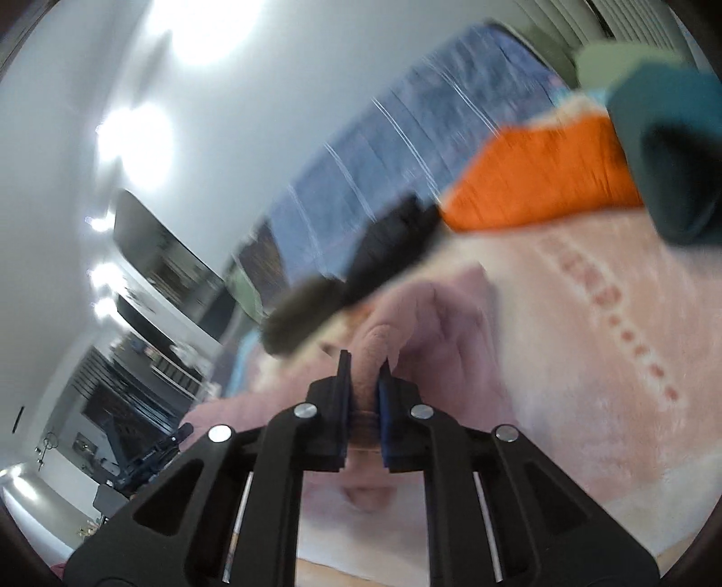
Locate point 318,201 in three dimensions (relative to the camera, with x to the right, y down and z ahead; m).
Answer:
(-0.206, -0.401, 1.292)

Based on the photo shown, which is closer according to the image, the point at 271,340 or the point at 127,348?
the point at 271,340

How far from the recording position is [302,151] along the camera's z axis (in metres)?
1.338

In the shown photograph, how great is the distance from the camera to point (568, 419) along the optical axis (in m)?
0.159

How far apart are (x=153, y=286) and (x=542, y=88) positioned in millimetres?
4077

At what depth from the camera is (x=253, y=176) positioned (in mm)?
1491

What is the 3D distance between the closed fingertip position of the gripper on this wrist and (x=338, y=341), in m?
0.424

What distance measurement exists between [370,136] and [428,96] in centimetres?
31.8

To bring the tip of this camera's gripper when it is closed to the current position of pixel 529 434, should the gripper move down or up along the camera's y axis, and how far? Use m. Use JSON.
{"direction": "down", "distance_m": 0.094}

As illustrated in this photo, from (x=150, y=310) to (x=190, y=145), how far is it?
2.510 metres

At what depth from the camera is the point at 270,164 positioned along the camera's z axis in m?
1.421

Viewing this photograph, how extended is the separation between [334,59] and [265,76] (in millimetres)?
405

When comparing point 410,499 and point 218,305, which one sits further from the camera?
point 218,305

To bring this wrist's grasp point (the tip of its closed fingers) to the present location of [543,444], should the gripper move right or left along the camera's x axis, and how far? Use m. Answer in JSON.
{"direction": "right", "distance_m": 0.151}

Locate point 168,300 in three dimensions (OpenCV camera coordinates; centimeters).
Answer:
(-248.9, 22.0, 295.3)

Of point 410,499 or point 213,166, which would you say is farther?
point 213,166

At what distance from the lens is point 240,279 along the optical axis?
177.5cm

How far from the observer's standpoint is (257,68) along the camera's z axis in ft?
3.619

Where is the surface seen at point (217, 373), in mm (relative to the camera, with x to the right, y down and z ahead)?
(-712, 445, 1190)

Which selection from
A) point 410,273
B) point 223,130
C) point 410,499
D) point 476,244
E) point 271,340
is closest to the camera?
point 410,499

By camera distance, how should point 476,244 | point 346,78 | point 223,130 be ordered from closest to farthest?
1. point 476,244
2. point 346,78
3. point 223,130

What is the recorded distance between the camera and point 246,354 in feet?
3.532

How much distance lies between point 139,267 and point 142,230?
57.4 centimetres

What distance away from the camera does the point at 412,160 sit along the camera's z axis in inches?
40.24

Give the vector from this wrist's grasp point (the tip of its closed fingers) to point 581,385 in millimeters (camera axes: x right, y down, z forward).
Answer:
(186, 50, 37)

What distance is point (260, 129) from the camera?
131.6cm

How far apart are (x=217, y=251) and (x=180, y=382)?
9.429ft
